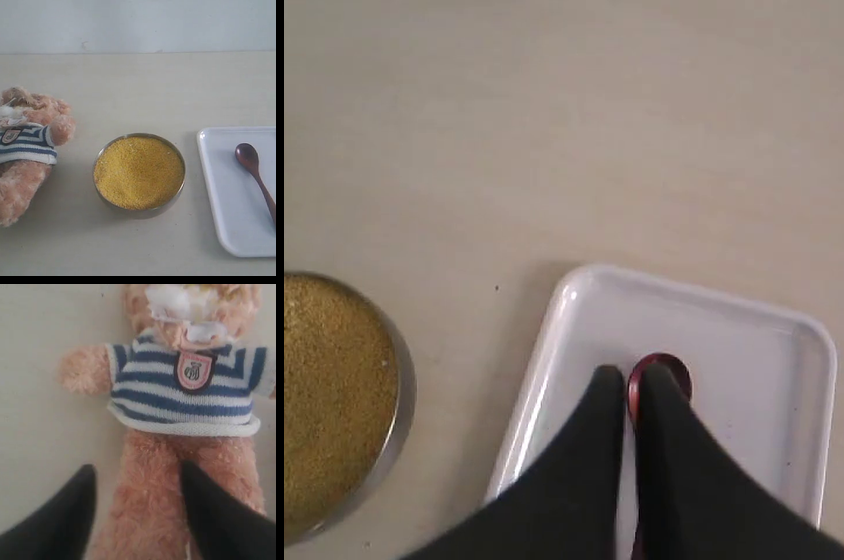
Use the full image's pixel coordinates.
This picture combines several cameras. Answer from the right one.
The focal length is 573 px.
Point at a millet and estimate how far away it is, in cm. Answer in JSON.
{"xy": [316, 398], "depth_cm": 33.6}
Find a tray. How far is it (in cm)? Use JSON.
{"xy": [759, 363], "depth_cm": 39.9}
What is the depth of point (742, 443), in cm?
37.7
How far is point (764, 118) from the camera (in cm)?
48.7
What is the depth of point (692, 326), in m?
0.41
